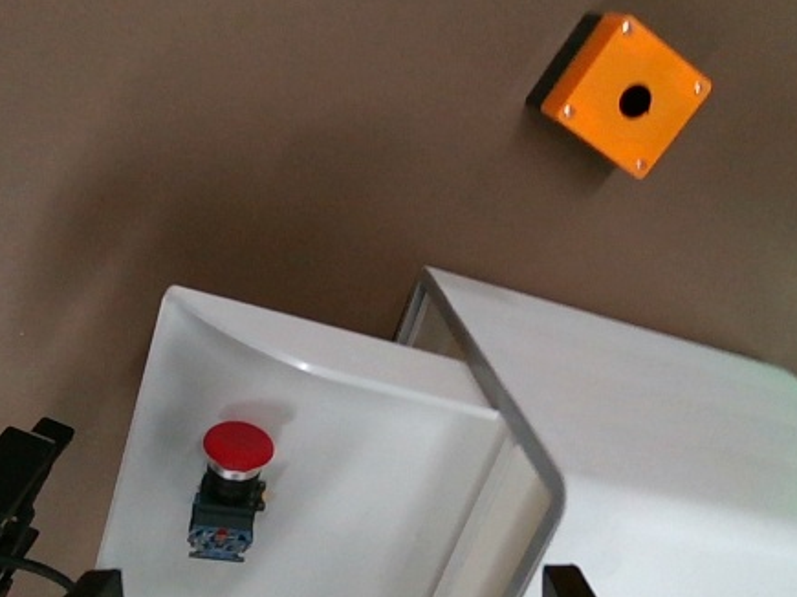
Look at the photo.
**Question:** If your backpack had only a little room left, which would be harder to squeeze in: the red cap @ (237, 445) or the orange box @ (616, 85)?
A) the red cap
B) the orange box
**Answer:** B

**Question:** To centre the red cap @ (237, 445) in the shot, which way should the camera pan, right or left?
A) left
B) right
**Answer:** A

